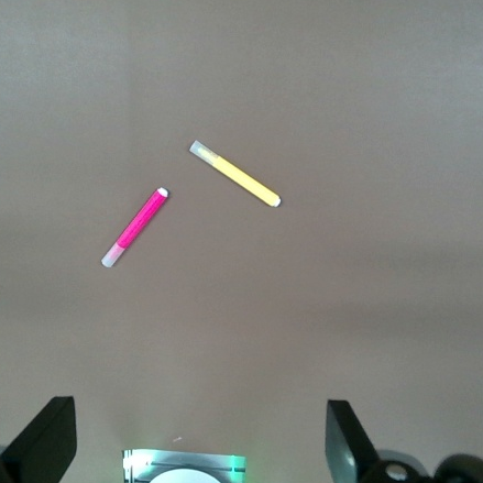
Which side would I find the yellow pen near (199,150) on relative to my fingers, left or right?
Left.
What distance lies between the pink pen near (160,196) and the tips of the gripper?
Distance is 42.4 cm.
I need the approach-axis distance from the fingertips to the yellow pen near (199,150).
Roughly 39.3 cm.
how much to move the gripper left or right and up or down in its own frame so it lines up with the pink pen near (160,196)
Shift 8.0 cm left and 8.8 cm up.
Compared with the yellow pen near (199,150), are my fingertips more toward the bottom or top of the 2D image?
The fingertips are closer to the bottom edge than the yellow pen near (199,150).
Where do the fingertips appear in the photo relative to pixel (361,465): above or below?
The fingertips appear above pixel (361,465) in the photo.
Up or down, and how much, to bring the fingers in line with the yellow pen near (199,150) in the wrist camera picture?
Approximately 14.6 cm up.
